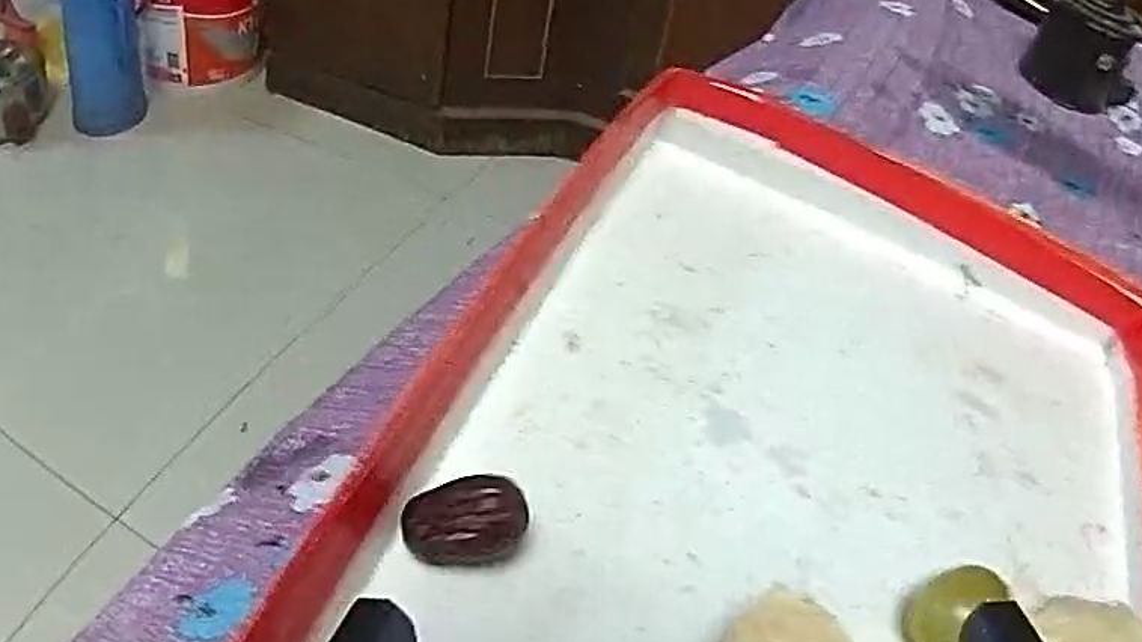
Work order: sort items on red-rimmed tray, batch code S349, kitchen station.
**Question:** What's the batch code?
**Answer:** S349

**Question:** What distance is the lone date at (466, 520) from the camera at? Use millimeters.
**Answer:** 190

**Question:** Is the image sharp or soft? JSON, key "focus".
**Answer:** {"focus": "soft"}

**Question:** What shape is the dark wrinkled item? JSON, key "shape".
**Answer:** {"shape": "oval"}

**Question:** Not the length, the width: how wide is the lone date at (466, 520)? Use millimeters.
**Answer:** 27

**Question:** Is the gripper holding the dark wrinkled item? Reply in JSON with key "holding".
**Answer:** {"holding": false}

